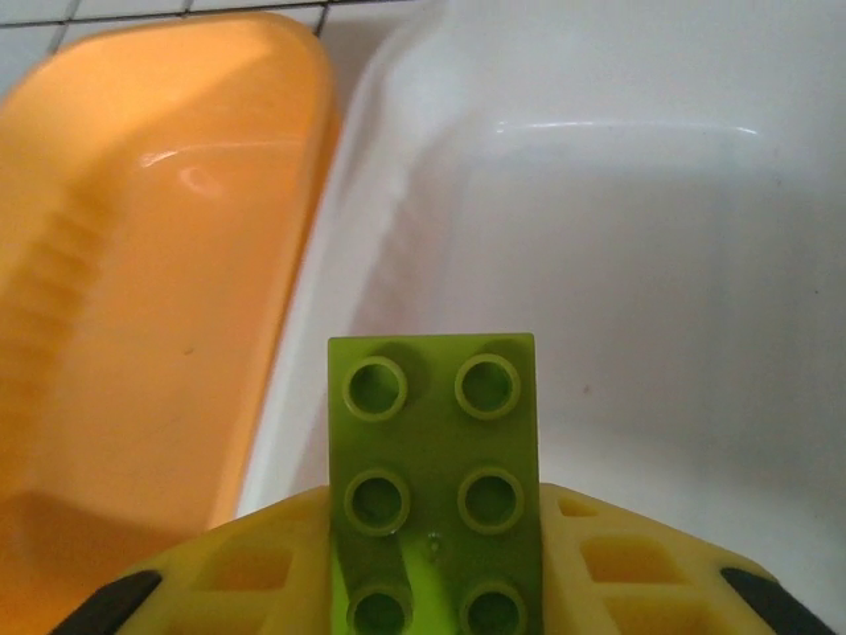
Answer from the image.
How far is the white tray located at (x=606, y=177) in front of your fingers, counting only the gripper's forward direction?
13.9 cm.
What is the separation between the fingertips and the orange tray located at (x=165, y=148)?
24.8 cm.
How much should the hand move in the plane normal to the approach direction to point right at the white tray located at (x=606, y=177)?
Right 6.9 cm and up 3.2 cm.
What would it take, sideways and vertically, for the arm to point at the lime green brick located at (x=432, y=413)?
Left 0.1 cm and up 2.6 cm.
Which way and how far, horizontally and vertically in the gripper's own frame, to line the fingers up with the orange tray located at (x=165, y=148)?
Left 13.3 cm and up 3.4 cm.
